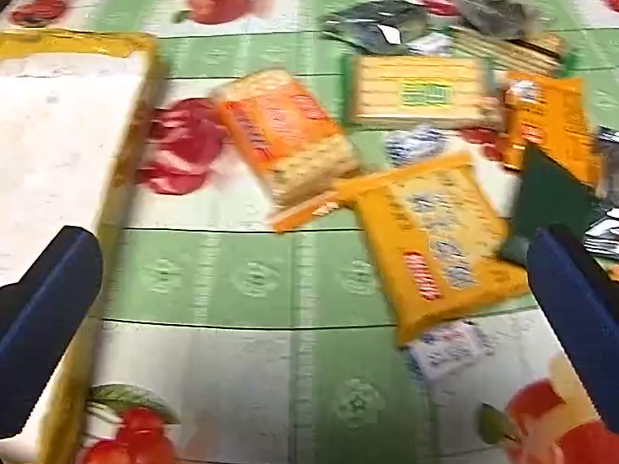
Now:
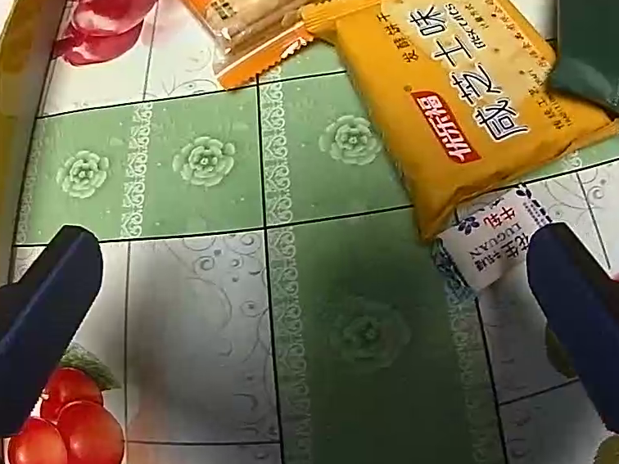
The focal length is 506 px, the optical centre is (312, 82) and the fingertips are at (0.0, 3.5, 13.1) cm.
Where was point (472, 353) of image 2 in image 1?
[425, 422]
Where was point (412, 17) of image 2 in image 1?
[409, 198]
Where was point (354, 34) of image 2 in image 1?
[368, 206]
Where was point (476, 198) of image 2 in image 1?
[437, 323]
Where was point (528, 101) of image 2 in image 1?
[480, 263]
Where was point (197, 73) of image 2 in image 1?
[253, 216]
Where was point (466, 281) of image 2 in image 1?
[424, 375]
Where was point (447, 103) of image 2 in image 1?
[425, 261]
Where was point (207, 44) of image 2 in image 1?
[261, 197]
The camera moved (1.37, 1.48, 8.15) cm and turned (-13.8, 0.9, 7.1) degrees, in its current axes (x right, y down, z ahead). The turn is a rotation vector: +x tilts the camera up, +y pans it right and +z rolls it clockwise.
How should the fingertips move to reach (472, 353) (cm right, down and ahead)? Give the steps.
Same point in image 1: (425, 422)
Lens distortion: too large to triangulate
Estimated depth: about 12.4 cm
Right of the camera: about 4.6 cm
Down from the camera: about 7.7 cm
From the fingertips = (right, down, depth) - fingertips = (4.6, 7.7, 12.4) - (0.0, 3.5, 13.1) = (4.6, 4.2, -0.7) cm
Between the fingers? no
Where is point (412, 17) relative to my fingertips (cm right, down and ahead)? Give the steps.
Same point in image 1: (409, 198)
Lens distortion: too large to triangulate
Estimated depth: about 17.7 cm
Right of the camera = (x - centre x) * depth / focal length = (412 - 312) * 17.7 / 506 = 3.5 cm
Down from the camera = (y - centre y) * depth / focal length = (17 - 82) * 17.7 / 506 = -2.3 cm
From the fingertips = (right, down, depth) - fingertips = (3.5, -2.3, 17.7) - (0.0, 3.5, 13.1) = (3.5, -5.8, 4.6) cm
Between the fingers? no
